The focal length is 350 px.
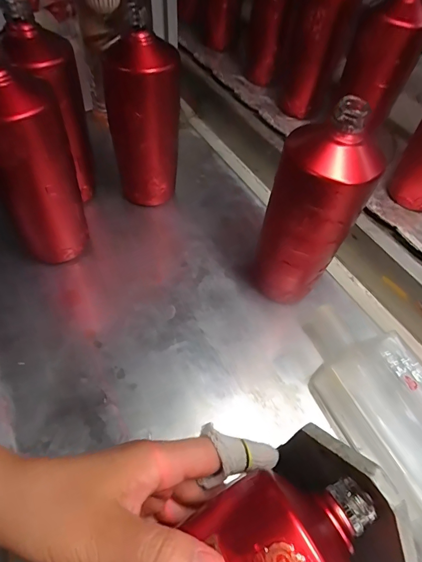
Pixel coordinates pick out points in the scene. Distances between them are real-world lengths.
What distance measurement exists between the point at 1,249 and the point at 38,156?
0.186m

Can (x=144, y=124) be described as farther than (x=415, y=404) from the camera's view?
Yes

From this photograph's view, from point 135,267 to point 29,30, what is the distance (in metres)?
0.253

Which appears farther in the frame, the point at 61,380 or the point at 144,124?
the point at 144,124

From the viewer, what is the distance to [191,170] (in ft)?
1.805

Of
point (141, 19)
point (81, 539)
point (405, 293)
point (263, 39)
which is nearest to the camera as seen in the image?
point (81, 539)

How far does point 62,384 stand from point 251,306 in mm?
208

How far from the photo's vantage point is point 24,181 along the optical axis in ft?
1.028

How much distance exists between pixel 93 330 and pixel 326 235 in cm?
25.3

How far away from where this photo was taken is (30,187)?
12.66 inches

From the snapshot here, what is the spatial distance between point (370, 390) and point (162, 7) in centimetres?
62.6

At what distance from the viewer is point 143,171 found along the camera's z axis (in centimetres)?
44.0

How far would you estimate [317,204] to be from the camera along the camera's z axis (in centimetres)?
30.3

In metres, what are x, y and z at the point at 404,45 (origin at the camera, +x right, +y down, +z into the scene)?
(0.238, -0.289, 0.436)

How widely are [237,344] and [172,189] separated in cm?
24.1

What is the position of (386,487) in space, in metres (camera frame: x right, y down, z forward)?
(0.093, 0.110, 0.189)

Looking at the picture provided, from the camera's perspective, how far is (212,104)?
0.705 m

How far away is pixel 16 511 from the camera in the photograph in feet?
0.543

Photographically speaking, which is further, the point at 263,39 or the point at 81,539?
the point at 263,39

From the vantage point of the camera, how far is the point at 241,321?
0.386m

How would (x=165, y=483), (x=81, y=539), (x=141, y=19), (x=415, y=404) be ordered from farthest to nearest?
(x=141, y=19)
(x=415, y=404)
(x=165, y=483)
(x=81, y=539)

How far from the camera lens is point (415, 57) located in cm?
45.2

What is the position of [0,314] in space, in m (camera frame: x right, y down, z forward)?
(-0.217, 0.034, 0.366)
